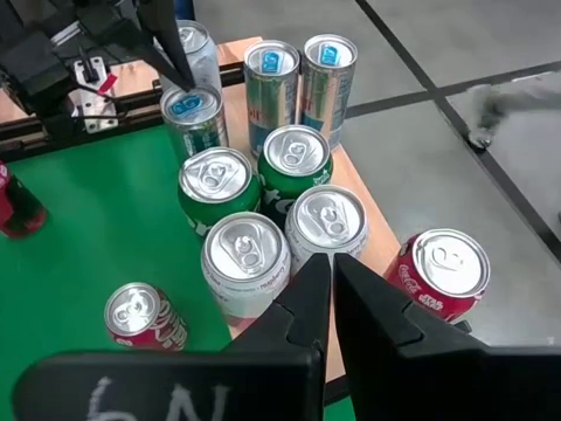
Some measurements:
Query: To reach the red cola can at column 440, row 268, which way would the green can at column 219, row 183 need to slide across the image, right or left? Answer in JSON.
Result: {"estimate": "right"}
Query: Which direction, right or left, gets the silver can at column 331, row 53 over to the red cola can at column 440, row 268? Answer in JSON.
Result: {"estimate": "right"}
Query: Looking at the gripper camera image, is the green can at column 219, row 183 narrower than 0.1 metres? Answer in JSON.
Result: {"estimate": true}
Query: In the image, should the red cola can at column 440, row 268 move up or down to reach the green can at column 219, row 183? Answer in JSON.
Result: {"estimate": "up"}
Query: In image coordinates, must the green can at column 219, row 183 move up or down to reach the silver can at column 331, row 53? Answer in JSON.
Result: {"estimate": "up"}
